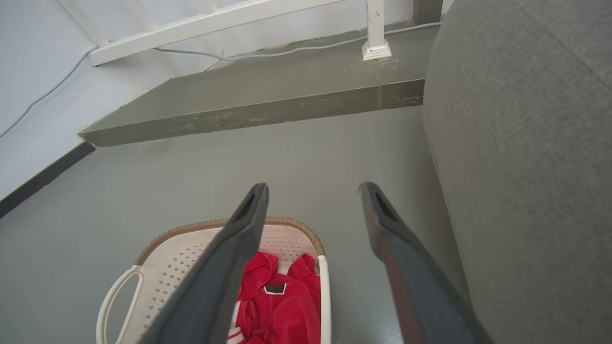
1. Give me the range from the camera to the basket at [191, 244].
14.6 in
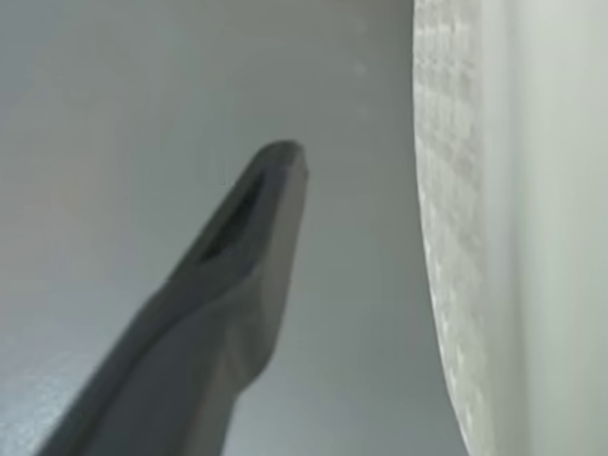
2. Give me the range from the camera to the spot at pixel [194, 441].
3.1 in
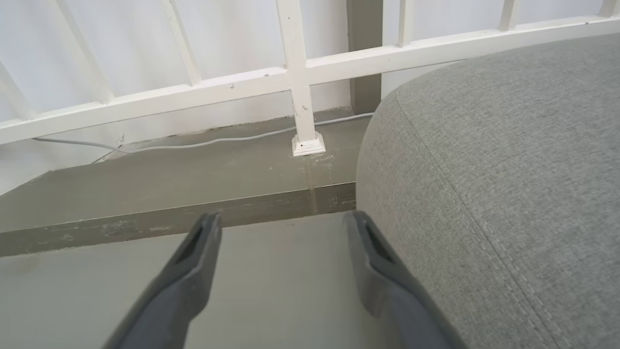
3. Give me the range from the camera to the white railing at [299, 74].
24.4 in
